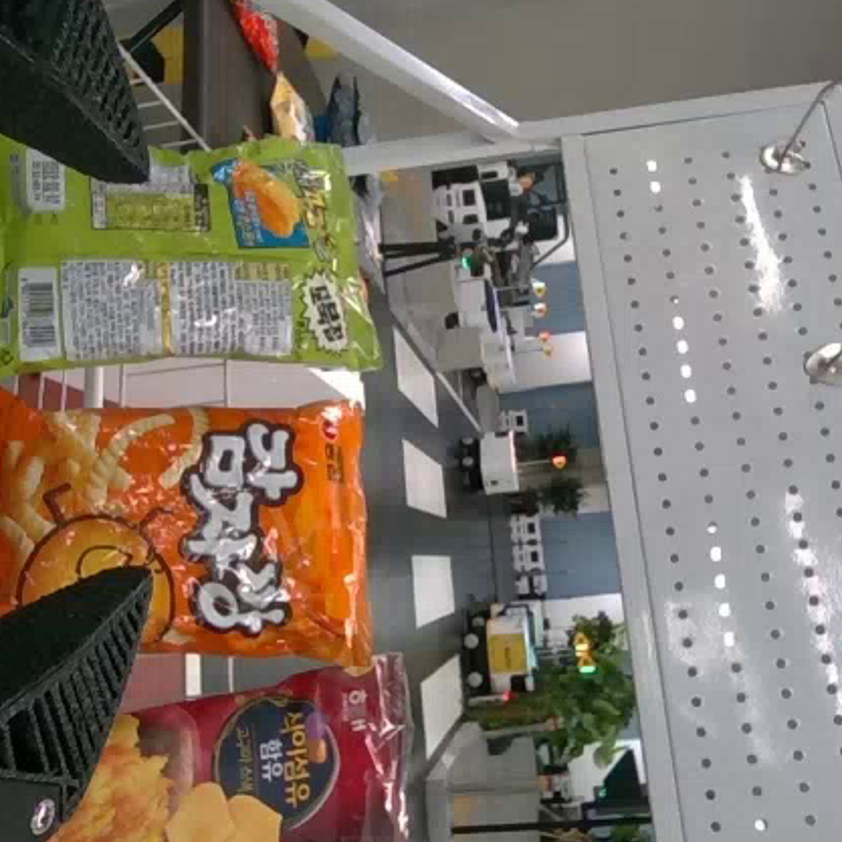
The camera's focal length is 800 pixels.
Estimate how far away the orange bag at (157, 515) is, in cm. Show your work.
True size ~ 13.1 cm
Edges: (151, 648), (163, 410)
Size in pixels = sqrt((163 - 151)**2 + (648 - 410)**2) = 238 px
Distance from the camera = focal length * true size / size in pixels = 800 * 13.1 / 238 = 44.0 cm
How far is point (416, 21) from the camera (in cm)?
199.4
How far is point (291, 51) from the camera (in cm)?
180.1
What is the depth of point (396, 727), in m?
0.474
